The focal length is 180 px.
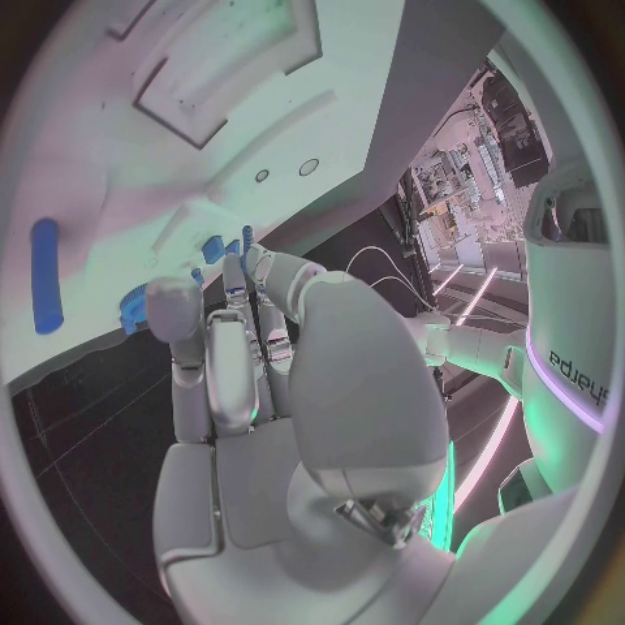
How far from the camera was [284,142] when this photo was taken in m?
0.11

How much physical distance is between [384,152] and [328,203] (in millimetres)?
125

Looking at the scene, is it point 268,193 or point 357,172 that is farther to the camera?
point 357,172

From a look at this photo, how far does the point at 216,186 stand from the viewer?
11.1 centimetres

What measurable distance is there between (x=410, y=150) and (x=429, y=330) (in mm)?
342

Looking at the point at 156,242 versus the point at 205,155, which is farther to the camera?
the point at 156,242

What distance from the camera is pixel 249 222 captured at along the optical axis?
19.1 cm

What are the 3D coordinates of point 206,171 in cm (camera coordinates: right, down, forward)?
(-6.7, -7.6, 9.2)

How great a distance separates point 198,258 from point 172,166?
132 millimetres

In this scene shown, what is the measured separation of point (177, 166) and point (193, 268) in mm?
152

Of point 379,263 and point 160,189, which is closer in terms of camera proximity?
point 160,189

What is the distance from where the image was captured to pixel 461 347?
34.5 cm

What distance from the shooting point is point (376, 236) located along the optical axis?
0.65 metres

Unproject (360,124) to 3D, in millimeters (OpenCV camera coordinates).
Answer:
(51, -144, 127)

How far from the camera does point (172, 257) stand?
15.1 centimetres

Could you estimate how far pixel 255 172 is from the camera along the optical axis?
0.12m

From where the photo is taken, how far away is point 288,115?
86mm

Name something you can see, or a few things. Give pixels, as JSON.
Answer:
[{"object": "blue cylinder", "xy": [47, 274]}]
